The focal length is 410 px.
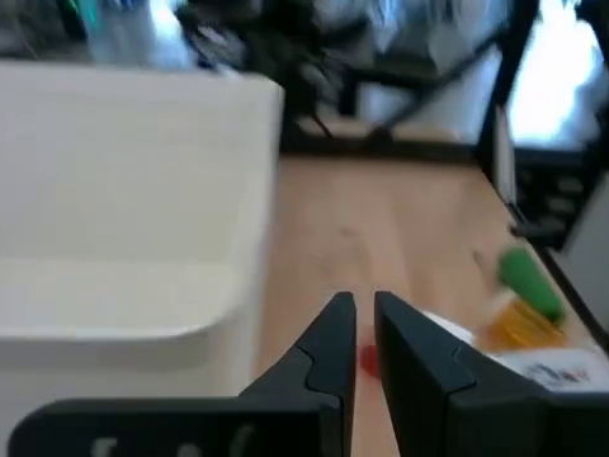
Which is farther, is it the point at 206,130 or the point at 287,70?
the point at 287,70

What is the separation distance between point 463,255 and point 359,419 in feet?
0.882

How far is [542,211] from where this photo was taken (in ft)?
2.476

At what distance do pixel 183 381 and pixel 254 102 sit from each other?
0.279 metres

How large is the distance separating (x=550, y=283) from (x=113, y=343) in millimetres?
499

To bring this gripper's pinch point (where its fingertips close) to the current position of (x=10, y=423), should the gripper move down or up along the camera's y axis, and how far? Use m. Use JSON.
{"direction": "down", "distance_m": 0.060}

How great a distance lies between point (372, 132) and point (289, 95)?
229mm

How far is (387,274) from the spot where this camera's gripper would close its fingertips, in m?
0.387

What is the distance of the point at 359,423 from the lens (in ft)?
1.110

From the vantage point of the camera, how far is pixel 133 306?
420 millimetres

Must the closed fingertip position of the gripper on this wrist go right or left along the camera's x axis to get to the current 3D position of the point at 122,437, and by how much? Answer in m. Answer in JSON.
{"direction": "left", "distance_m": 0.031}

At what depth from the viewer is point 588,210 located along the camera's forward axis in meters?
0.743

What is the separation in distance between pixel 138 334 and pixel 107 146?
313 millimetres

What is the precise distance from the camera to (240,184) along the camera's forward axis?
1.364 ft

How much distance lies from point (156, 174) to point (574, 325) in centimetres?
46.5

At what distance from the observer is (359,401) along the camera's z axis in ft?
1.162

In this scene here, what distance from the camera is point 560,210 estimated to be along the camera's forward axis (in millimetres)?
751

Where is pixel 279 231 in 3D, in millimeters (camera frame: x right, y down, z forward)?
(-32, 4, 545)

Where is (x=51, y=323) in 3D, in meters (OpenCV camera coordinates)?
(-0.243, 0.091, 0.403)

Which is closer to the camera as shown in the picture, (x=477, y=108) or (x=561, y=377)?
(x=561, y=377)

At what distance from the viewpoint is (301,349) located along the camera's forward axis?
0.073 metres

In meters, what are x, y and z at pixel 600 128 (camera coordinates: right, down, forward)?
(0.510, -0.172, 0.679)

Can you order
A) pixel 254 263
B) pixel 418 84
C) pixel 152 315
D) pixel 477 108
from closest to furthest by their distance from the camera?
1. pixel 254 263
2. pixel 152 315
3. pixel 477 108
4. pixel 418 84

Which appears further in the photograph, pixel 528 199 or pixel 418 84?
pixel 418 84

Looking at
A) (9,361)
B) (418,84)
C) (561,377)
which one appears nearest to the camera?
(9,361)

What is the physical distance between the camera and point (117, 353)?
0.139m

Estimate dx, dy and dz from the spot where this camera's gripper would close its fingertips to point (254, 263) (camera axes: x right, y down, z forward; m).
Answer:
(-0.036, -0.005, 0.070)
